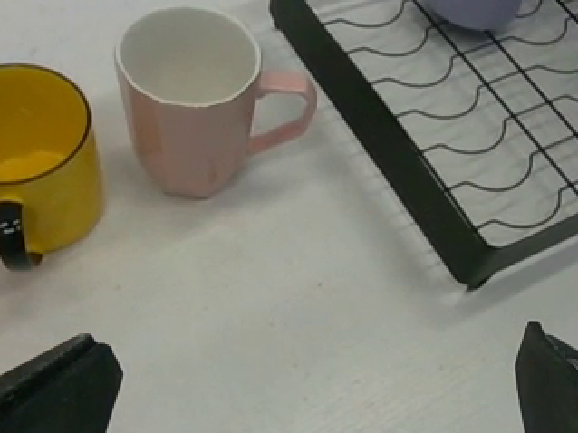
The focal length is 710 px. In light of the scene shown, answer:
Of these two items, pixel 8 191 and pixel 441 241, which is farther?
pixel 441 241

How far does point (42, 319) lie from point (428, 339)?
0.24 meters

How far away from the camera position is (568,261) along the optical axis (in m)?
0.50

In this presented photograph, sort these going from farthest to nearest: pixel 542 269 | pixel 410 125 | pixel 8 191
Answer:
pixel 410 125, pixel 542 269, pixel 8 191

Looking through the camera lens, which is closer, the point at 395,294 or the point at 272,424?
the point at 272,424

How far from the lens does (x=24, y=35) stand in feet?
1.85

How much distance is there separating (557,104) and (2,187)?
1.365 ft

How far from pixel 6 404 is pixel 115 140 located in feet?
1.40

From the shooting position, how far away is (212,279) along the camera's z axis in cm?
46.5

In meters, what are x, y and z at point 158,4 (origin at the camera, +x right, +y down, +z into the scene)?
(-0.105, -0.172, 0.597)

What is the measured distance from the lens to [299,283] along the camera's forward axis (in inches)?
18.47

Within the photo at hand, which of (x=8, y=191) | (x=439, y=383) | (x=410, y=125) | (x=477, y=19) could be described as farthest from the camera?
(x=477, y=19)

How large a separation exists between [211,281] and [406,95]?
0.710ft

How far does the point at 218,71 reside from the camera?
0.46m

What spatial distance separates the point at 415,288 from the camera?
1.556 feet

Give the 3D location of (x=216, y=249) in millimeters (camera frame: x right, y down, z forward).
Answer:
(-48, 22, 478)

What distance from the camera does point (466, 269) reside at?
44.6 cm

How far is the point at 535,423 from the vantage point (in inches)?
4.99

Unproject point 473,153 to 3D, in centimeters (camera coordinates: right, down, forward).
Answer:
(13.9, -4.7, 52.6)

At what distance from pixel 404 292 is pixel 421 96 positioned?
6.59 inches

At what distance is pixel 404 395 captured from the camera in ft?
1.42

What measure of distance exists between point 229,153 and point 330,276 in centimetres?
10.5

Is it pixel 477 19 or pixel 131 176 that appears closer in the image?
pixel 131 176
